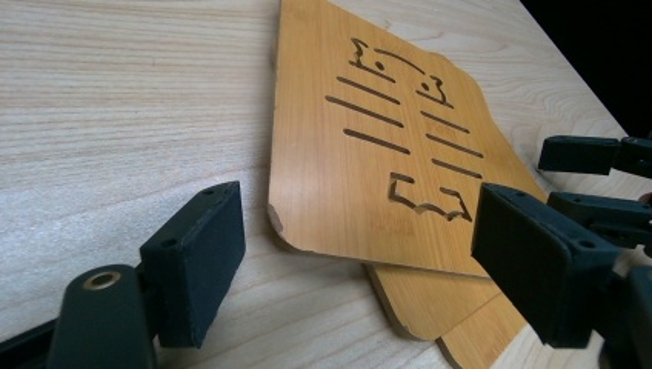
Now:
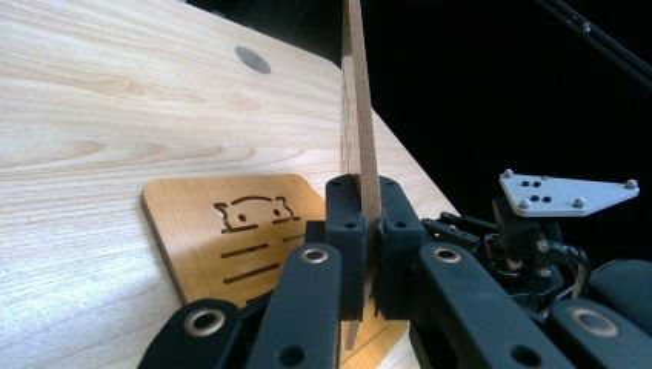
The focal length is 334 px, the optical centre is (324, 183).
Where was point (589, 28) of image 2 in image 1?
out of view
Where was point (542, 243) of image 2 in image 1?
moved
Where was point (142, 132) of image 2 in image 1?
out of view
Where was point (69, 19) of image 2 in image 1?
out of view
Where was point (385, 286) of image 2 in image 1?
on the gripper
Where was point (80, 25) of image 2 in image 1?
out of view
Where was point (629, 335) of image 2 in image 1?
on the gripper
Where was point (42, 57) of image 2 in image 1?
out of view
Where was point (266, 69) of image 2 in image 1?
out of view
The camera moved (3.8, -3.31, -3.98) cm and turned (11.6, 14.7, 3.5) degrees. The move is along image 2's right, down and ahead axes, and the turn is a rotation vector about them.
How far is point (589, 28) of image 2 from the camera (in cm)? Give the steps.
In image 1: out of view, so can't triangulate
Estimated depth ~ 86.4 cm
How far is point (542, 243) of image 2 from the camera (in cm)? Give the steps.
In image 1: it moved, so can't triangulate
Estimated depth ~ 20.2 cm
